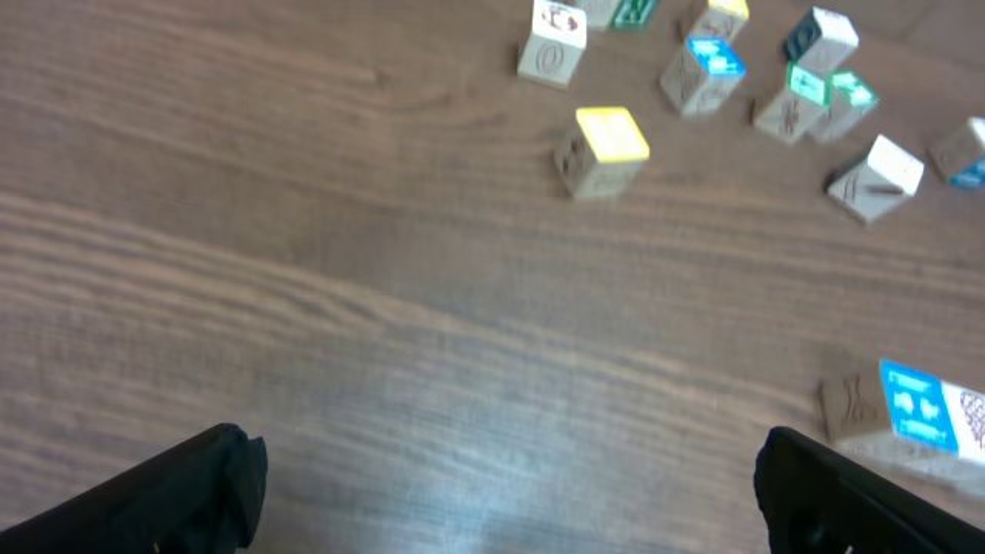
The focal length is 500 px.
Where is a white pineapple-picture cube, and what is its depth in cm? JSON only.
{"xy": [878, 183], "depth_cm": 28.2}
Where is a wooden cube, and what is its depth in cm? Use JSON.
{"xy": [604, 148], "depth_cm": 22.6}
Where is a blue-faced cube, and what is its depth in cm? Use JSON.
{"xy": [705, 71], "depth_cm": 28.2}
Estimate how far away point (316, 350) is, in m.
0.18
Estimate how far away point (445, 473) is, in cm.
17.0
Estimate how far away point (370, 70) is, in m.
0.26
